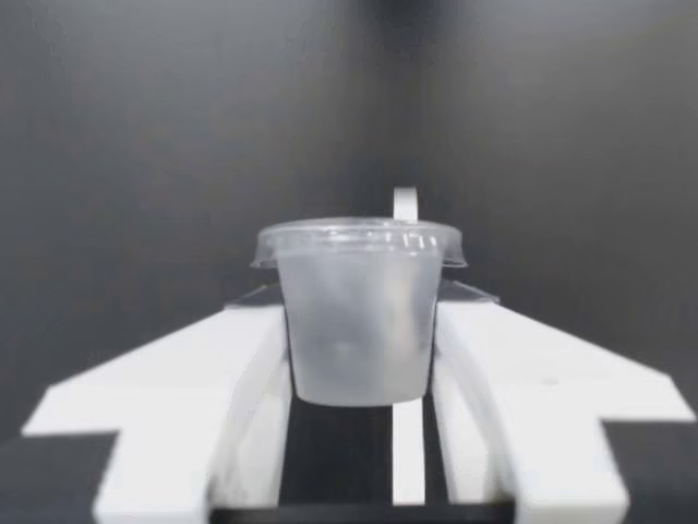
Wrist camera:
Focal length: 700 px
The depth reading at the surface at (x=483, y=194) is 24 centimeters.
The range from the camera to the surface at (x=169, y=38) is 25 centimeters.
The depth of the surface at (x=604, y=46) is 24 centimeters.
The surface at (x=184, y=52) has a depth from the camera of 25 centimeters.
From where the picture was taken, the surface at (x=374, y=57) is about 25 centimeters away.
